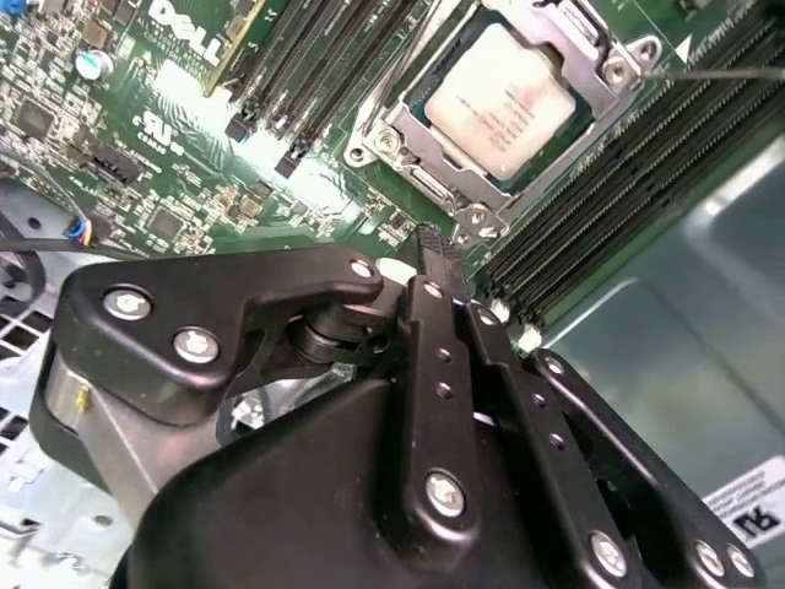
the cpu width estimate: 4.3 centimeters
